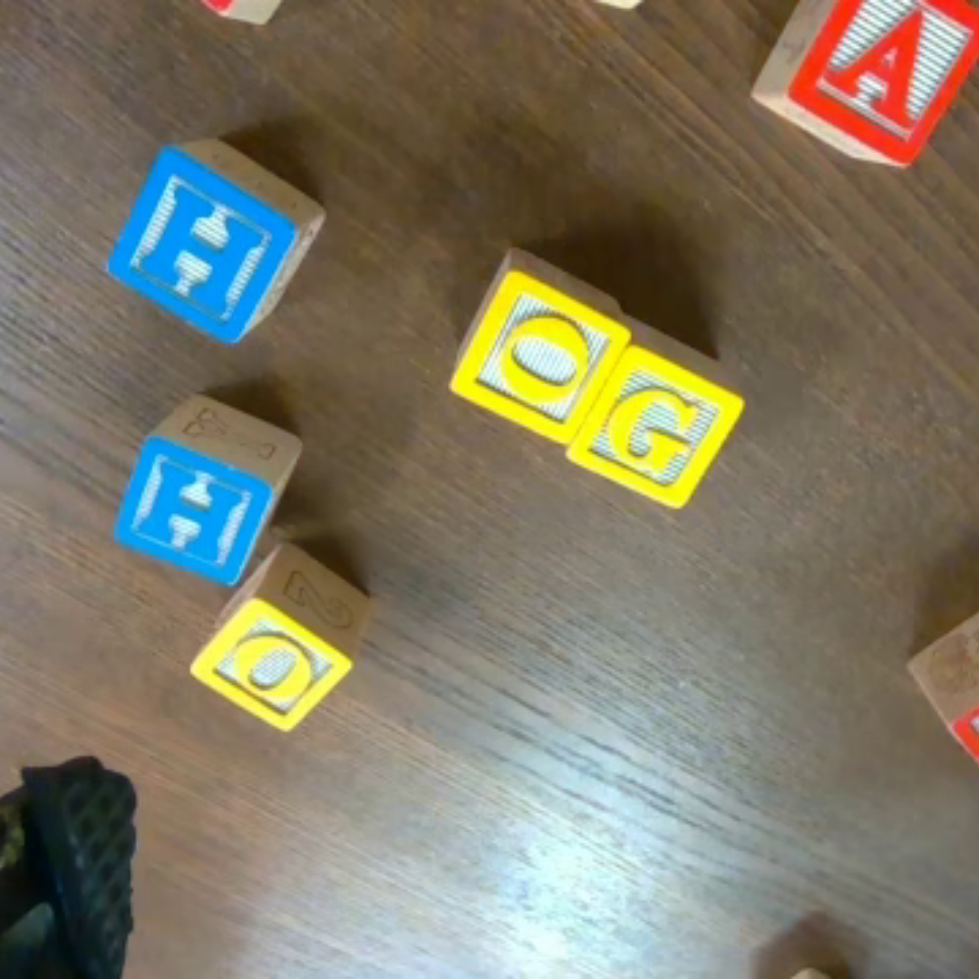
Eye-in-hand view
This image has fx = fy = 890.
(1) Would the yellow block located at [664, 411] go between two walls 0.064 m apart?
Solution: Yes
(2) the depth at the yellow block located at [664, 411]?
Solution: 0.199 m
